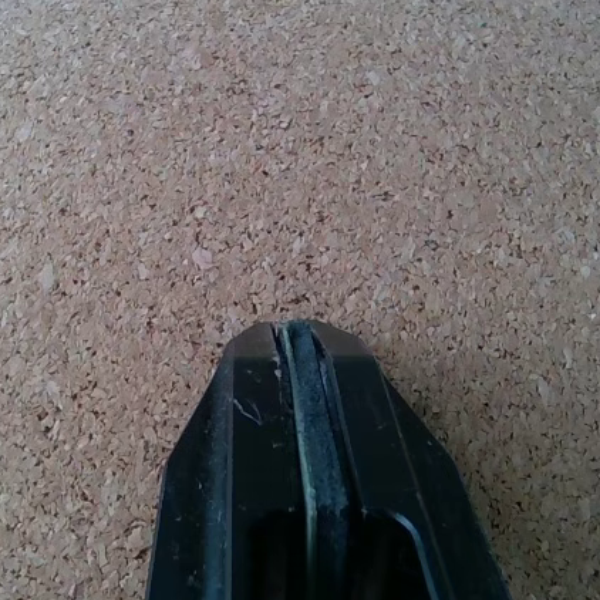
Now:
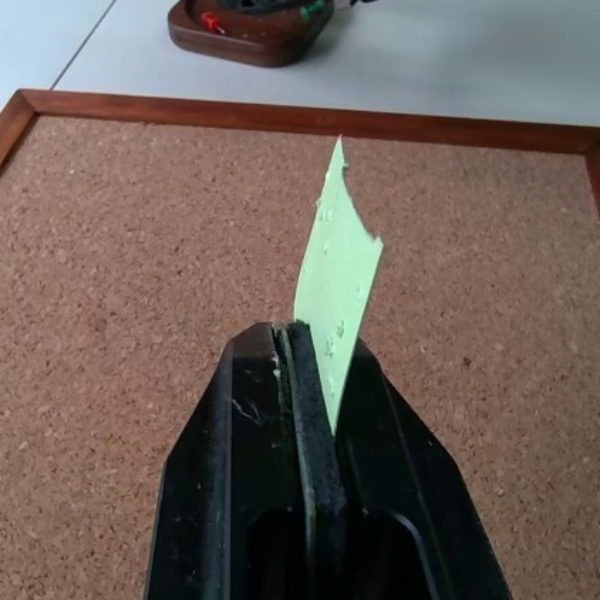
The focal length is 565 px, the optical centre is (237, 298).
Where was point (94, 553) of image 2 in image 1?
[90, 42]
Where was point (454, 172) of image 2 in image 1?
out of view
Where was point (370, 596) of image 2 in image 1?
on the gripper
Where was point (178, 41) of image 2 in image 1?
out of view
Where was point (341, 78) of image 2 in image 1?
out of view
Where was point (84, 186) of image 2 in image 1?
out of view
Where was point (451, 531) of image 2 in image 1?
on the gripper
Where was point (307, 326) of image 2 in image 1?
on the gripper
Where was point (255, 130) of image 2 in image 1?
out of view
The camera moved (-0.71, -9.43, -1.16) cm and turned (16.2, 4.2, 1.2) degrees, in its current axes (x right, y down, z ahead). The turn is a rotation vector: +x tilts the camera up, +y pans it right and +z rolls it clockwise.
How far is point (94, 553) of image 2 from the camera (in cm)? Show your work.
In image 1: (90, 42)
Lens distortion: small
Corrected for the turn = (90, 42) rotated by (-16.2, -4.2, -1.2) degrees = (55, 217)
Parallax in y = 217 − 553 = -336 px
Pixels from centre = 217 − 298 = -81 px
Depth = (focal length × move down − pixels from centre × move ahead) ÷ parallax = (565 × (-9.43) − (-81) × (-1.16)) ÷ (-336) = (-5327.95 − 93.96) ÷ (-336) = -5421.91 ÷ (-336) = 16.1 cm
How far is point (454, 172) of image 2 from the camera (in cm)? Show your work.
In image 1: out of view, so can't triangulate
Depth by eye ≈ 24.2 cm
